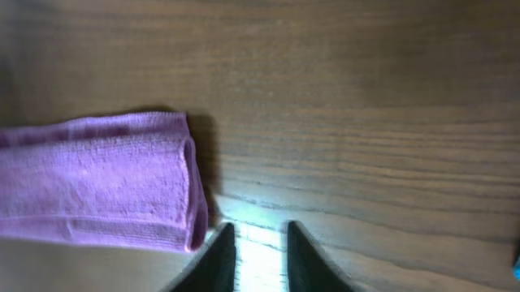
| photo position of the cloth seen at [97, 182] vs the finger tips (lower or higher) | Higher |
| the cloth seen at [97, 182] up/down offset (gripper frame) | Down 2.4 inches |
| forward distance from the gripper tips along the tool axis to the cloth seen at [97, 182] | 5.2 inches |
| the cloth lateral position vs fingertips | Left 5.9 inches |
